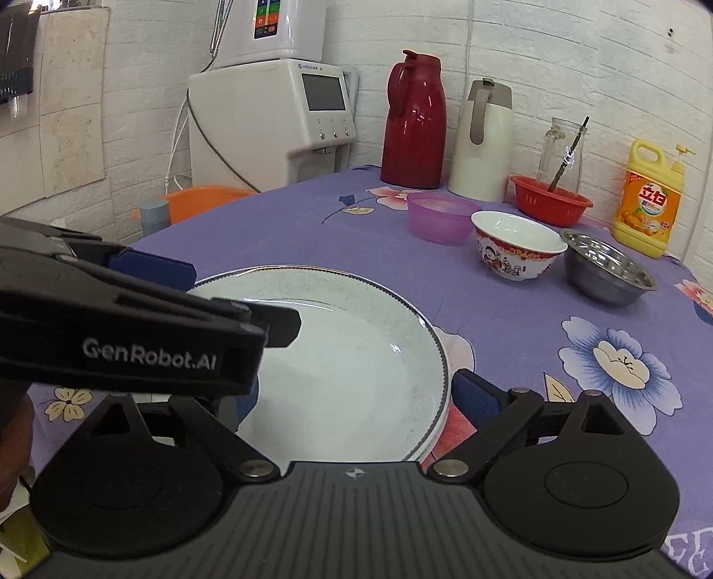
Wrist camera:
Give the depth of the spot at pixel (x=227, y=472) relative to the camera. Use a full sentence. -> Seen from the camera, the spot at pixel (x=227, y=472) lies at a depth of 5 cm.
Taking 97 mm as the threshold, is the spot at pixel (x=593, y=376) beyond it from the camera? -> Yes
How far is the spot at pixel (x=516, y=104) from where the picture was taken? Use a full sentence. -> From the lens, the spot at pixel (x=516, y=104) is about 63 cm away.
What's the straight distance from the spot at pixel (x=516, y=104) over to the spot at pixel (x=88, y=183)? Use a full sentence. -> A straight line from the spot at pixel (x=516, y=104) to the spot at pixel (x=88, y=183) would be 113 cm long.
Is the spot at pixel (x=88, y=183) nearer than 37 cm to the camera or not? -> No
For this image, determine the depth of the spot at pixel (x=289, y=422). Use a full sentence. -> From where the picture was taken, the spot at pixel (x=289, y=422) is about 14 cm away.
